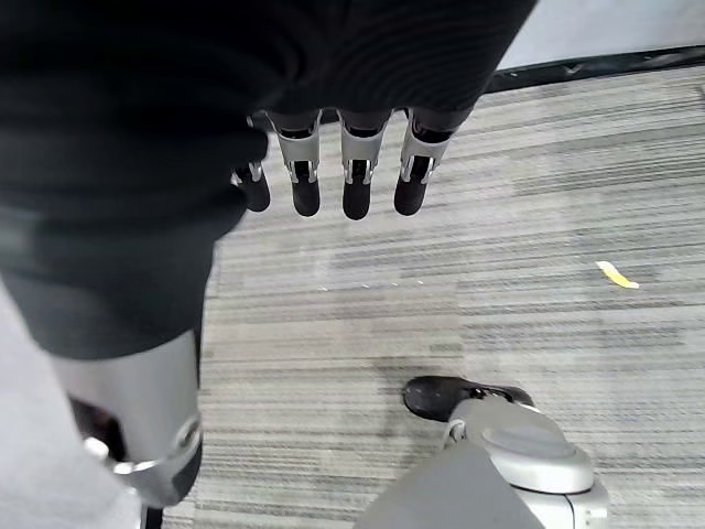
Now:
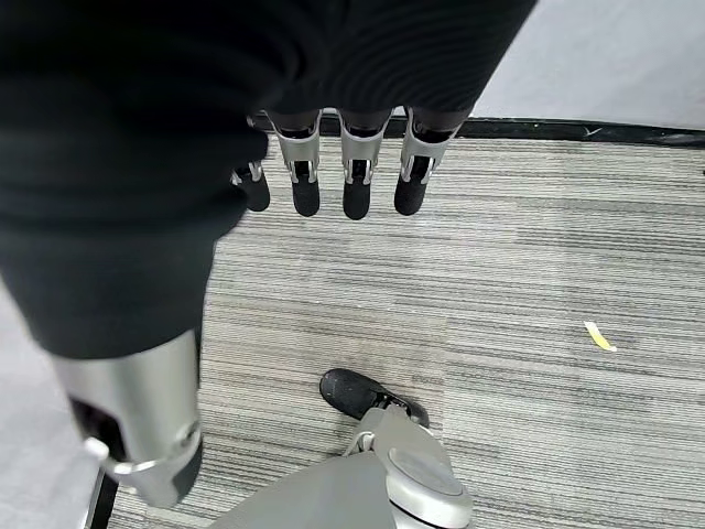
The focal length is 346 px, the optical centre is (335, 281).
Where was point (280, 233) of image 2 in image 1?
[280, 229]
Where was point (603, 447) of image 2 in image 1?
[640, 388]
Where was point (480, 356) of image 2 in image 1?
[496, 315]
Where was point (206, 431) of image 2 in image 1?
[238, 429]
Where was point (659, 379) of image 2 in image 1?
[688, 308]
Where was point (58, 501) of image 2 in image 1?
[107, 514]
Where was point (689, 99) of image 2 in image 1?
[667, 18]
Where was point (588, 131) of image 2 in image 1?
[570, 70]
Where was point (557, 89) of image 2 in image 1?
[529, 34]
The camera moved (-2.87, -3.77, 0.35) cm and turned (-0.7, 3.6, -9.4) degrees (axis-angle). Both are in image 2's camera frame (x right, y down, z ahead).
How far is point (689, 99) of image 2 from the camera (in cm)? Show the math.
Same point in image 1: (667, 18)
Lens distortion: too large to triangulate
Estimated depth ~ 58.9 cm
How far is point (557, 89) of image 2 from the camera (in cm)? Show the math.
Same point in image 1: (529, 34)
Lens distortion: small
With the camera's turn undone = (529, 34) rotated by (0.7, -3.6, 9.4) degrees = (539, 69)
Shift in y = 69 - 89 = -20 px
Pixels from centre = 69 - 281 = -212 px
Depth = (focal length * move down - pixels from centre * move ahead) / shift = (346 * (-3.77) - (-212) * 0.35) / (-20) = (-1304.42 - (-74.2)) / (-20) = -1230.22 / (-20) = 61.5 cm
